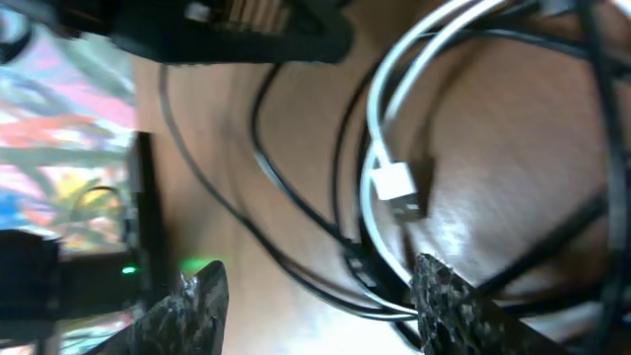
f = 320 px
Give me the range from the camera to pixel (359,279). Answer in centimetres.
Depth: 15.6 centimetres.
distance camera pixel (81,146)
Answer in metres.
0.903 metres, roughly.
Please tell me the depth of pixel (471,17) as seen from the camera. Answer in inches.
Approximately 4.9 inches.
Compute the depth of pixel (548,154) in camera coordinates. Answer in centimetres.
Around 10.3 centimetres.
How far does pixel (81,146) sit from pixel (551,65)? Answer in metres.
I get 1.088 metres.
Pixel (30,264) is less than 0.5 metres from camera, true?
yes
